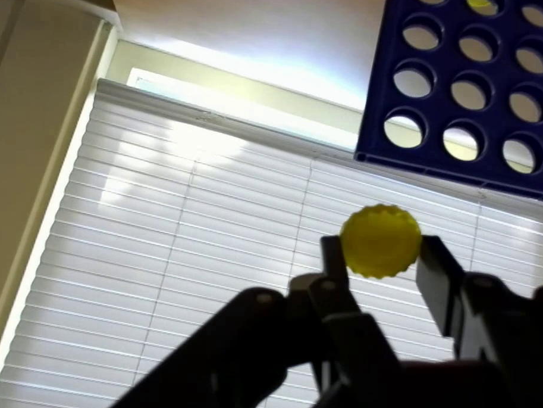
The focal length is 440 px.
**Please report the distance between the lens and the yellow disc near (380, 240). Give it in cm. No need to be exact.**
Approximately 15 centimeters

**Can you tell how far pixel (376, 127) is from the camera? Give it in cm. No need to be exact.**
Approximately 25 centimeters

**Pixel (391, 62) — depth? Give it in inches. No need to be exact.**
Approximately 10 inches

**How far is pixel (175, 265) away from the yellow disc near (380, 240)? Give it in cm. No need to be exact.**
Approximately 58 centimeters

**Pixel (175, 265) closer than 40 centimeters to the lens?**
No

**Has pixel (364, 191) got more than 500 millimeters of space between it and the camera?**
Yes

